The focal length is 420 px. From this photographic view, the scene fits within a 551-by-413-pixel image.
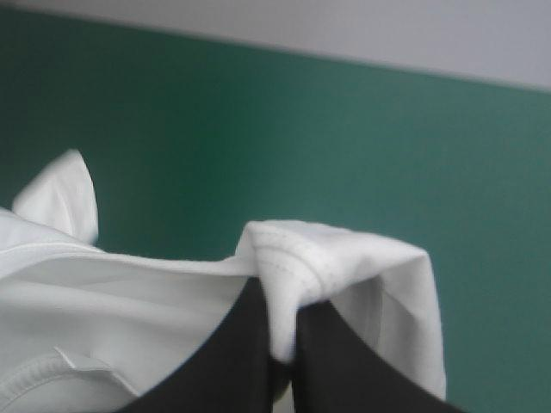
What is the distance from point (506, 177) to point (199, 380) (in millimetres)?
554

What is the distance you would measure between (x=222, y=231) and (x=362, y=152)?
0.21 m

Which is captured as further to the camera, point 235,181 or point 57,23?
point 57,23

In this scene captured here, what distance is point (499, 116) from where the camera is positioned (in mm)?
569

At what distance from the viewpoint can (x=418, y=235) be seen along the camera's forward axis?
50.7 centimetres

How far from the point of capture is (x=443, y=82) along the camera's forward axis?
59.8 centimetres

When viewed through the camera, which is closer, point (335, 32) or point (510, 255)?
point (510, 255)

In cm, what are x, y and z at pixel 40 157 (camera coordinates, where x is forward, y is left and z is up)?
(57.8, 31.5, 4.0)

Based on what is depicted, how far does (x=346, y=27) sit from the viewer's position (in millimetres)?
643

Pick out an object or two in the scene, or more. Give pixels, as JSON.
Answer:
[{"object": "T-shirt", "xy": [293, 259]}]

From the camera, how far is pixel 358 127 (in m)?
0.57

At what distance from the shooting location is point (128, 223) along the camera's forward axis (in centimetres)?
53.1

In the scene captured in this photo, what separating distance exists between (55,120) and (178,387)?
623 mm

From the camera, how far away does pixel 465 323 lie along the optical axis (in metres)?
0.46

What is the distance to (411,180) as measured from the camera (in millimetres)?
537

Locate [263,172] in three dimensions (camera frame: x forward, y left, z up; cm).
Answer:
(55.3, 1.5, 1.8)

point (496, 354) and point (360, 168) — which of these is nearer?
point (496, 354)

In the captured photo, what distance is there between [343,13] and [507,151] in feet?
1.02
